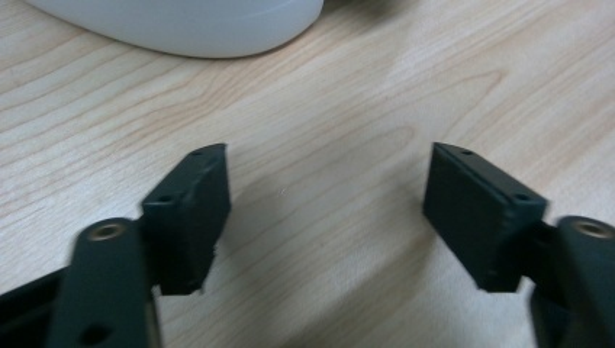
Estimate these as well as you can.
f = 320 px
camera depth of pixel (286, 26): 5.0in.
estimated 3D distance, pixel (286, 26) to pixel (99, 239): 4.0in.
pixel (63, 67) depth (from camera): 5.1in.
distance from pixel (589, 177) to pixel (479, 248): 2.8in.
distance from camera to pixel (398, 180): 4.3in.
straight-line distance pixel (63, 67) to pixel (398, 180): 5.6in.
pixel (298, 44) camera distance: 5.3in.
